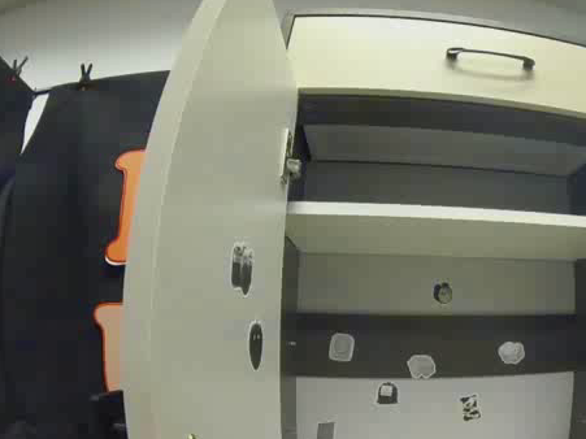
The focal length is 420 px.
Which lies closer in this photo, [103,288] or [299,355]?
[299,355]

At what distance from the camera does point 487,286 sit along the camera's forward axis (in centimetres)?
63.2

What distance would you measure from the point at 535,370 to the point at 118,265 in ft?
2.884

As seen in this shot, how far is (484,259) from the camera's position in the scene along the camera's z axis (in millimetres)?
641

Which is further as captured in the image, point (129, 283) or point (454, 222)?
point (454, 222)

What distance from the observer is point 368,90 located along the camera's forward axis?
0.481m

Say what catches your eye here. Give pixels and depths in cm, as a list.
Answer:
- thin dark handle (490, 57): 47.5 cm
- cabinet (455, 320): 63.1 cm

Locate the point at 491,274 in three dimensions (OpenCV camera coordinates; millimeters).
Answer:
(332, 101, 634)

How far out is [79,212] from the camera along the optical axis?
3.042ft

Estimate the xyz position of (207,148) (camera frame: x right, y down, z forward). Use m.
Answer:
(-0.048, -0.045, 0.225)

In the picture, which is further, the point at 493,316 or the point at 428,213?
the point at 493,316

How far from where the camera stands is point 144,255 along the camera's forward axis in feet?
0.552

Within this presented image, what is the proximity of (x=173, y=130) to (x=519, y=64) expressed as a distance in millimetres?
488

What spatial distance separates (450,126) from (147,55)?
140.1 cm

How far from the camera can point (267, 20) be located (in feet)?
1.044

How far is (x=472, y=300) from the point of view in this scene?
63.2 cm

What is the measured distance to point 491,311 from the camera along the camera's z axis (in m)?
0.622

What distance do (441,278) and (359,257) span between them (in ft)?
0.471
